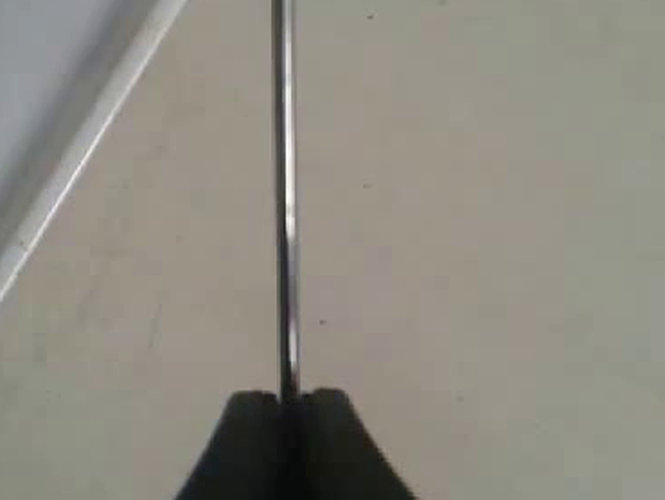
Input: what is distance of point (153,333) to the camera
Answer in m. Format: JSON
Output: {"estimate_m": 0.243}
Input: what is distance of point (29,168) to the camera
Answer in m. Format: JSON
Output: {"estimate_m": 0.241}
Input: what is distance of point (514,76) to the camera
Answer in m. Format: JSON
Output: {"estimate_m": 0.248}
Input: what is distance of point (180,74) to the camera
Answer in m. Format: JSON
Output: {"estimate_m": 0.244}
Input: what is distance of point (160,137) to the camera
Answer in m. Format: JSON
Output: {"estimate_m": 0.244}
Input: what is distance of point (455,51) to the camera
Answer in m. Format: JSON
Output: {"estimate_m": 0.247}
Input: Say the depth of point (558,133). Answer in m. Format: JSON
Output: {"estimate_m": 0.248}
